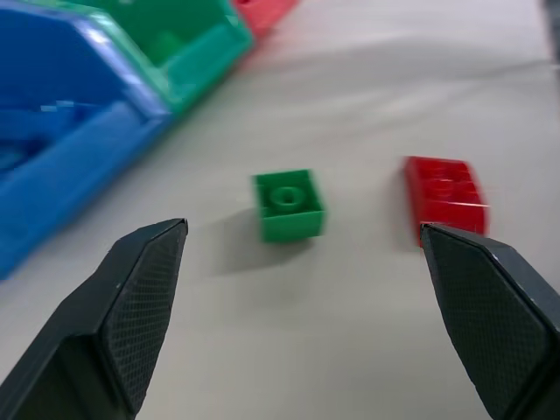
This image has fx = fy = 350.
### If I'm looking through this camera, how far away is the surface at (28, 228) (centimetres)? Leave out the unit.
13.9

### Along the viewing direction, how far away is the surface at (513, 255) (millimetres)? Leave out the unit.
73

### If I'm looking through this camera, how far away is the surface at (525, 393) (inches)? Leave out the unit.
2.4

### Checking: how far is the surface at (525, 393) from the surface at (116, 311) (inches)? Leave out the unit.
2.9

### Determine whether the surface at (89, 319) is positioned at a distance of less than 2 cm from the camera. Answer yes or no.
No

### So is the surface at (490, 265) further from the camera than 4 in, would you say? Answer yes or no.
No

